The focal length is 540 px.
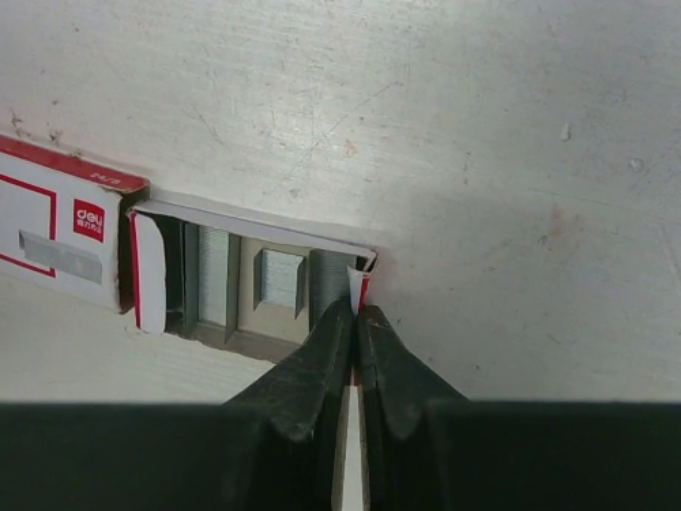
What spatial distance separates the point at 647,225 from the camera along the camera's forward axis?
12.2cm

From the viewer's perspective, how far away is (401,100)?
124 mm

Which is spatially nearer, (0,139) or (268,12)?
(268,12)

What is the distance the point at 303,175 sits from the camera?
13.8 centimetres

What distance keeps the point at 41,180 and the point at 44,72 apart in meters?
0.028

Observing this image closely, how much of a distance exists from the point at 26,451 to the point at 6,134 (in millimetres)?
152

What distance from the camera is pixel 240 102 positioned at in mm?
134

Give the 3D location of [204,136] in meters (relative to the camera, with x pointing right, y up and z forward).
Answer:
(-0.035, 0.031, 0.140)

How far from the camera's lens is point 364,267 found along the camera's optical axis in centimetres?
14.3

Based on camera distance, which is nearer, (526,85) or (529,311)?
(526,85)

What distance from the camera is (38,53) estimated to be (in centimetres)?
14.1

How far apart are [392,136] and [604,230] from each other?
56mm

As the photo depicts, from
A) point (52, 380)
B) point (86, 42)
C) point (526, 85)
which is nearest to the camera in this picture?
point (526, 85)

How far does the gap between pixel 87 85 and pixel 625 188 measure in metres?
0.137

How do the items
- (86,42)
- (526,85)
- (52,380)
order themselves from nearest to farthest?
1. (526,85)
2. (86,42)
3. (52,380)

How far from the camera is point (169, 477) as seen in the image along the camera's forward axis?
30 millimetres

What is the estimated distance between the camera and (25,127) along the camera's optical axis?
0.498 ft

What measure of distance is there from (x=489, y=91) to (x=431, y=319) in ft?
0.203

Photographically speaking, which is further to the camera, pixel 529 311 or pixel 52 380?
pixel 52 380

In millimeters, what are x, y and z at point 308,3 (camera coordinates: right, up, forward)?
(-7, 57, 120)

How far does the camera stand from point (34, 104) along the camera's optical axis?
148 mm

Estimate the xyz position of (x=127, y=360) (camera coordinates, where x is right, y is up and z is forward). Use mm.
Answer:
(-70, -35, 181)

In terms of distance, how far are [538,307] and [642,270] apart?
0.026 metres
